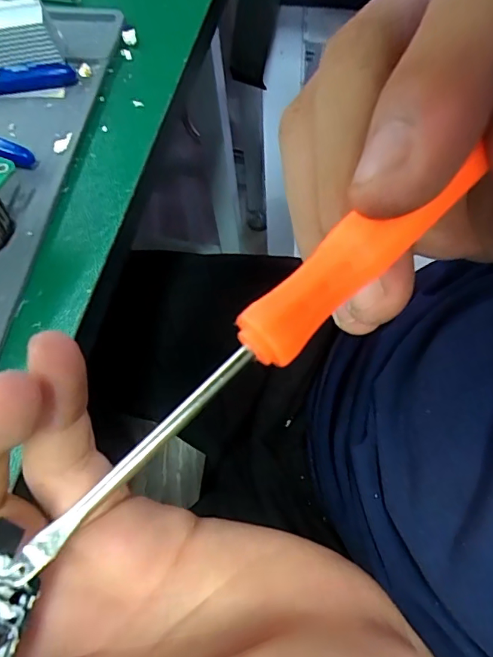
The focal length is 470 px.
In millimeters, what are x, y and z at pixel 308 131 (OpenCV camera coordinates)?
(14, -40, 105)

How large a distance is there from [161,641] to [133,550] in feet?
0.066

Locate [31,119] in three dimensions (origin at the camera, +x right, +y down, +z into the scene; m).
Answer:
(-0.127, -0.120, 0.311)

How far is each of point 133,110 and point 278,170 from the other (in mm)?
298

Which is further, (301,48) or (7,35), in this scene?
(301,48)

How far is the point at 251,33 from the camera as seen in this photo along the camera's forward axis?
42.8cm

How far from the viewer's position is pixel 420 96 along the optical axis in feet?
0.230

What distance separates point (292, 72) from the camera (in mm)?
493

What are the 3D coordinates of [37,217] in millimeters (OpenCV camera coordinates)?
(-110, -56, 270)

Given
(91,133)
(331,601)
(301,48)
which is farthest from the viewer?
(301,48)

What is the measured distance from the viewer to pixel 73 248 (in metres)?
0.260

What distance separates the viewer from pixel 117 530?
0.342 feet

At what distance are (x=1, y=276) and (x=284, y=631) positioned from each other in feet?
0.737

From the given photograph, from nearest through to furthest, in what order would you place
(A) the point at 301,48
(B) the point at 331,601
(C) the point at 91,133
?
(B) the point at 331,601 → (C) the point at 91,133 → (A) the point at 301,48

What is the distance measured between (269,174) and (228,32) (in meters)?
0.186

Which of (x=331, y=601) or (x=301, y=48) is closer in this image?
(x=331, y=601)

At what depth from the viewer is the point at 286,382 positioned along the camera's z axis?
42.3 centimetres

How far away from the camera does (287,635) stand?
0.090m

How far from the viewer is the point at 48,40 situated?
31.6cm

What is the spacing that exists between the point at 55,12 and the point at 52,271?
8.43 inches

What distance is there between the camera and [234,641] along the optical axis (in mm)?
90

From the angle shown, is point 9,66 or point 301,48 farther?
point 301,48

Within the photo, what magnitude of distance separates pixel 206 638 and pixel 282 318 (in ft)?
0.231
